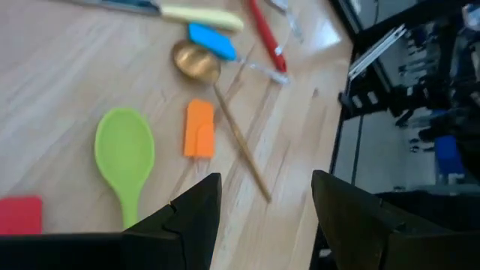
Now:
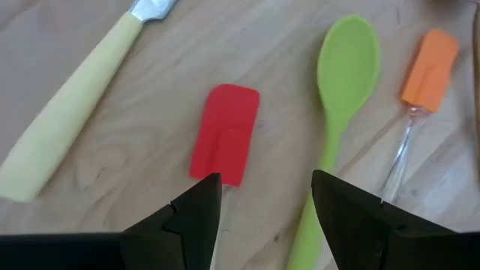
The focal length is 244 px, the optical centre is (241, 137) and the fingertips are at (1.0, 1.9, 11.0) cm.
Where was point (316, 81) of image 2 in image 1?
[99, 170]
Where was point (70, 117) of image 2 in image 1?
out of view
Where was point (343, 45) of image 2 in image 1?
[116, 134]
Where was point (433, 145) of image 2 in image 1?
[223, 178]
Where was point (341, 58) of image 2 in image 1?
[117, 145]
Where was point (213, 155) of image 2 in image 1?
out of view
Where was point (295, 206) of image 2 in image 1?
out of view
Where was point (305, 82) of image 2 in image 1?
[92, 171]
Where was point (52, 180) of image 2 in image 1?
out of view
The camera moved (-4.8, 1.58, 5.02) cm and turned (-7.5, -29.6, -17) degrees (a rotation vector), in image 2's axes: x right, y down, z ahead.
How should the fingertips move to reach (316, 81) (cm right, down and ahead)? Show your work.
In image 1: (99, 170)
Lens distortion: small
With the camera's turn undone = (99, 170) rotated by (7.5, 29.6, 17) degrees = (239, 116)
Parallax in x = 239 - 316 = -77 px
Pixels from centre = 239 - 241 = -2 px
Depth = (focal length × move right - pixels from centre × move ahead) / parallax = (244 × (-4.8) - (-2) × 5.02) / (-77) = (-1171.2 - (-10.04)) / (-77) = -1161.16 / (-77) = 15.1 cm
Right of the camera = (x - centre x) × depth / focal length = (316 - 241) × 15.1 / 244 = 4.6 cm
Down from the camera = (y - centre y) × depth / focal length = (81 - 137) × 15.1 / 244 = -3.5 cm
Offset = (right, down, depth) - fingertips = (4.6, -3.5, 15.1) - (1.0, 1.9, 11.0) = (3.6, -5.4, 4.1) cm
Between the fingers? no
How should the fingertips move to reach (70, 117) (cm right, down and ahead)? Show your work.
In image 1: out of view, so can't triangulate
Depth by eye ≈ 11.8 cm
Right of the camera = (x - centre x) × depth / focal length = (70 - 241) × 11.8 / 244 = -8.3 cm
Down from the camera = (y - centre y) × depth / focal length = (117 - 137) × 11.8 / 244 = -1.0 cm
Offset = (right, down, depth) - fingertips = (-8.3, -1.0, 11.8) - (1.0, 1.9, 11.0) = (-9.3, -2.9, 0.8) cm
Between the fingers? no
